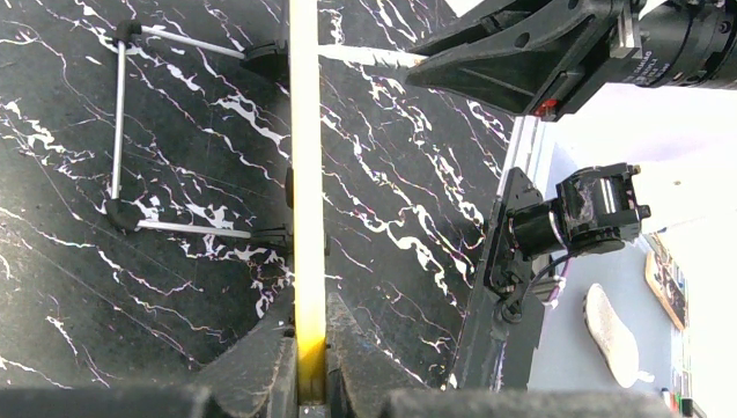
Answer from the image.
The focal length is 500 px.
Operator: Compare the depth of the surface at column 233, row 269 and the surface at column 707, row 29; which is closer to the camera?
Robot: The surface at column 707, row 29 is closer to the camera.
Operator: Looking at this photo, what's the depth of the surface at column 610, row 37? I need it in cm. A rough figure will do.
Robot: The surface at column 610, row 37 sits about 26 cm away.
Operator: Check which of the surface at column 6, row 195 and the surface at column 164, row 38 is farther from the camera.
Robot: My answer is the surface at column 164, row 38.
